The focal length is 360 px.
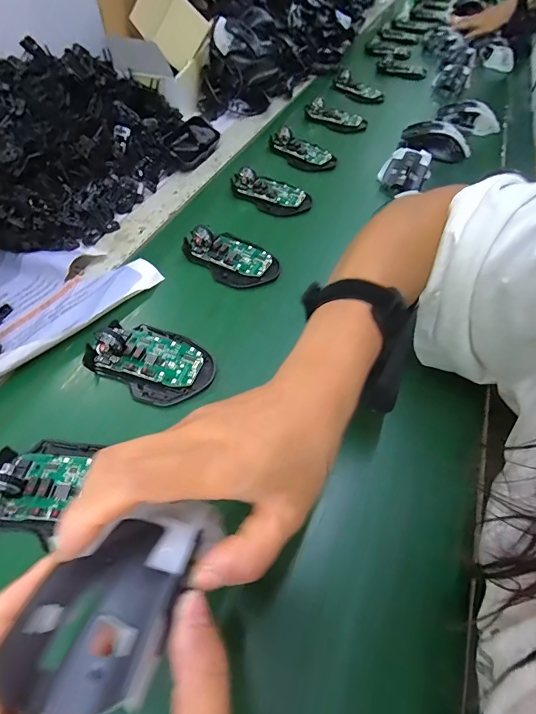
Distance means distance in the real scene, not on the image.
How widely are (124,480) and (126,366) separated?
20.0 centimetres

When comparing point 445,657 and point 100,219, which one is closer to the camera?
point 445,657

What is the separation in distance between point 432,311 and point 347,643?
10.04 inches

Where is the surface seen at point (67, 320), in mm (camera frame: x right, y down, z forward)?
(-196, -36, 354)

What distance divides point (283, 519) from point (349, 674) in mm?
162

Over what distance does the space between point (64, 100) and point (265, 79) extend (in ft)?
1.188

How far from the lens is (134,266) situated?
398 millimetres

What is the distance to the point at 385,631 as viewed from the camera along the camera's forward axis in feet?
0.852

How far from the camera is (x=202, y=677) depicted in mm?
131

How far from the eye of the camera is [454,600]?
26.9cm

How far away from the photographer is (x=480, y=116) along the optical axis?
0.684 meters

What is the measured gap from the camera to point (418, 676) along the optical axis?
0.241 m

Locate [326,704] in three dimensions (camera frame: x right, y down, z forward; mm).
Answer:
(37, 218, 229)

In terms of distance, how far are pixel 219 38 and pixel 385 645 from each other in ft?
3.131

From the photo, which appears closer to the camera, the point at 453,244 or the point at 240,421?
the point at 240,421

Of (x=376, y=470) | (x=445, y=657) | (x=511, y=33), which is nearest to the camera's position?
(x=445, y=657)

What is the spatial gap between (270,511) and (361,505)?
172mm

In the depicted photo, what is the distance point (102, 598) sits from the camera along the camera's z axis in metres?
0.132

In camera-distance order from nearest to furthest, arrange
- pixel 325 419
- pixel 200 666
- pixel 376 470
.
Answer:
1. pixel 200 666
2. pixel 325 419
3. pixel 376 470

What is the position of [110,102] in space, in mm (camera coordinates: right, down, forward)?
(-226, -366, 522)

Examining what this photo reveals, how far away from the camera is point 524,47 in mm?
1020

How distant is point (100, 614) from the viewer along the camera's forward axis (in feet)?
0.418

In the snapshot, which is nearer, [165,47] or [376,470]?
[376,470]
